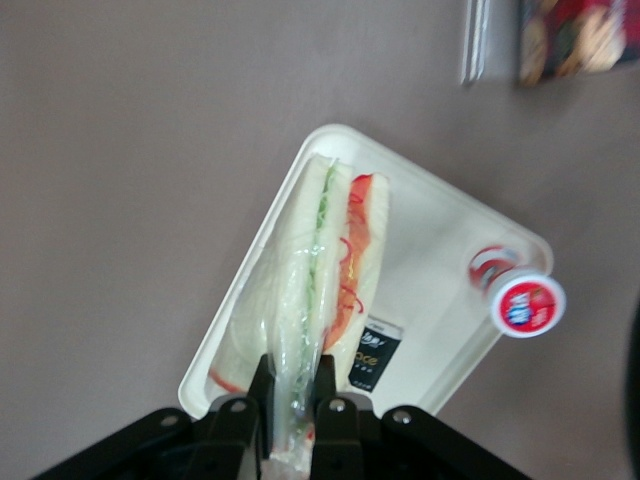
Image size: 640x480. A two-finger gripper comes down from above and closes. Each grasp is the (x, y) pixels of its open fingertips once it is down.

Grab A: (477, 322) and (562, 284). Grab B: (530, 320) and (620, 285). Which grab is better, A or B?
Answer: A

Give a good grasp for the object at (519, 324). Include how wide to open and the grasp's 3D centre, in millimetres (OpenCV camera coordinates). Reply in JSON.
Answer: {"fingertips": [[472, 310], [556, 268]], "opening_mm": 78, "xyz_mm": [163, 43, 331]}

